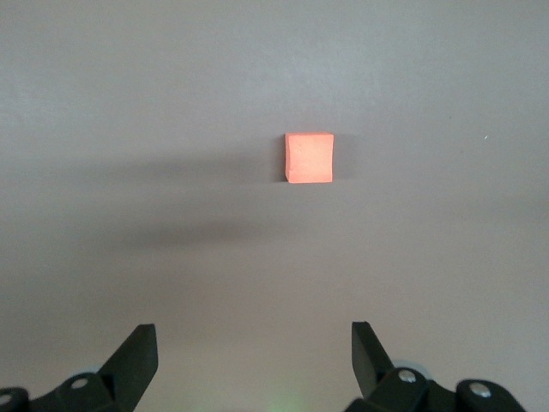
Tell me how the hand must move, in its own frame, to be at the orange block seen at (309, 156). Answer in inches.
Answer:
The TCP reaches the orange block seen at (309, 156) after a tool-frame translation of 2.2 in right, 3.7 in up and 11.5 in forward.
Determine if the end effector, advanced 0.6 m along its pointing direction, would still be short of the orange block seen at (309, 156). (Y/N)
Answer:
N
